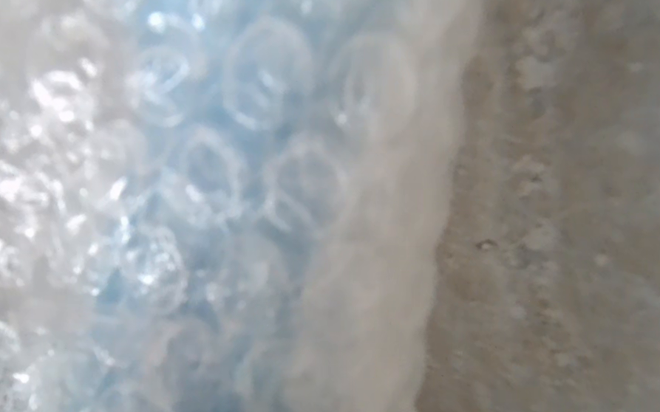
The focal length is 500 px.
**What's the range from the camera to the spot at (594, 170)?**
9.5 centimeters

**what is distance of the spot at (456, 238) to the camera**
10.0 centimeters

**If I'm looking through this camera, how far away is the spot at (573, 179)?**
9.6 centimeters

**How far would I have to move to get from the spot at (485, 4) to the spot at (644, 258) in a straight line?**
4.7 centimeters

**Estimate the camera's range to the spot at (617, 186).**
9.4 centimeters

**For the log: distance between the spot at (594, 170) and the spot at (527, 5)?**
2.8 centimeters

